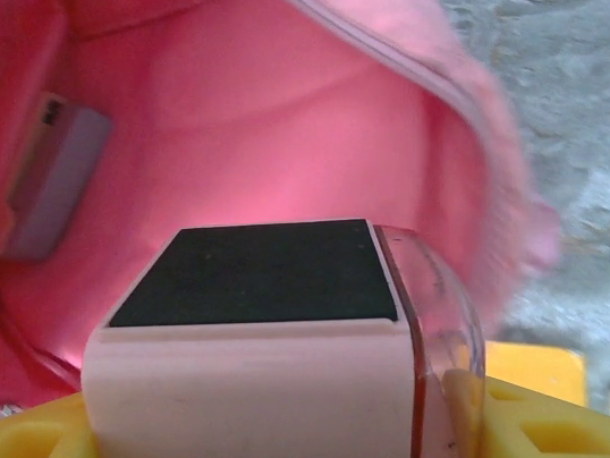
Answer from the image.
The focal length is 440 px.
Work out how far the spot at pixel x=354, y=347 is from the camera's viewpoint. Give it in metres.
The camera is 0.06 m from the spot at pixel x=354, y=347.
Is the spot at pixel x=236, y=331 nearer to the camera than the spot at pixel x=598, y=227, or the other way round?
Looks like the spot at pixel x=236, y=331.
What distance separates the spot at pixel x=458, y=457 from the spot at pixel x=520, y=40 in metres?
Around 0.31 m, point to point.
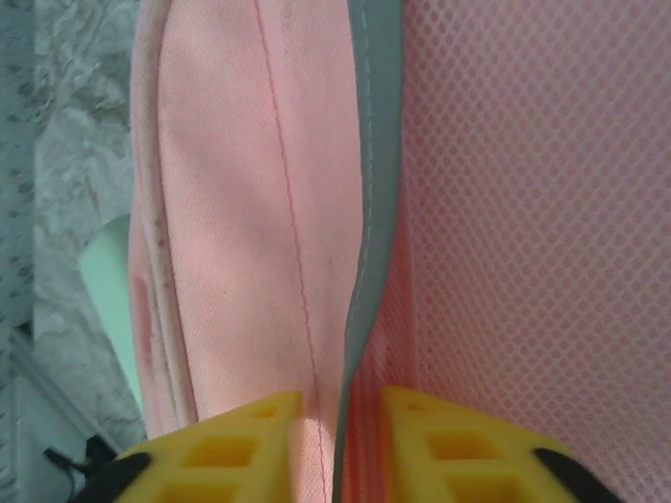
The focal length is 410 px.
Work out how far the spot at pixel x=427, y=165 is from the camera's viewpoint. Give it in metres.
The camera is 0.08 m from the spot at pixel x=427, y=165.
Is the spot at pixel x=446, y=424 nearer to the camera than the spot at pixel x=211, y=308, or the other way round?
Looks like the spot at pixel x=446, y=424.
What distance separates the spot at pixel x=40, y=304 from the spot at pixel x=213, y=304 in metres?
Around 0.48 m, point to point.
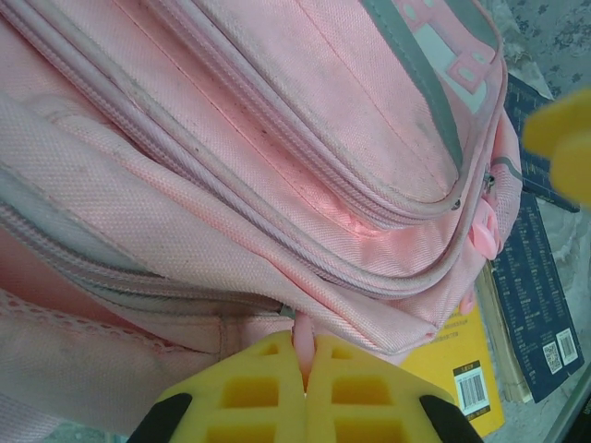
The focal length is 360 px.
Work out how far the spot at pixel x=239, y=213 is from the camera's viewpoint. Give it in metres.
The camera is 0.11 m from the spot at pixel x=239, y=213.
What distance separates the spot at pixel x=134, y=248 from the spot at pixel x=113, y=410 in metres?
Around 0.05 m, point to point.
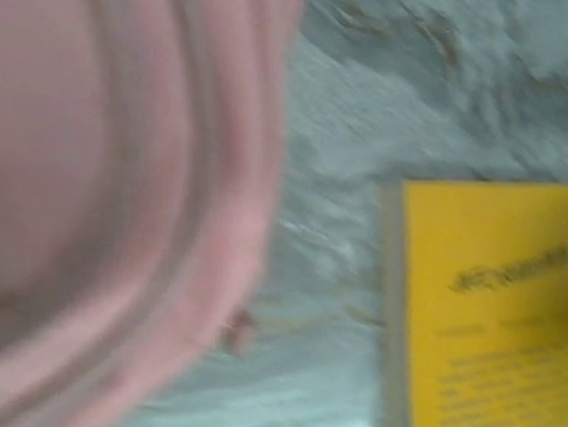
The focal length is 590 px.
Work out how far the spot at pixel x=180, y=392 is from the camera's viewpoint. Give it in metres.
The camera is 0.25 m from the spot at pixel x=180, y=392.
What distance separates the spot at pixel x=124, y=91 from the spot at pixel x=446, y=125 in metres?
Around 0.16 m, point to point.
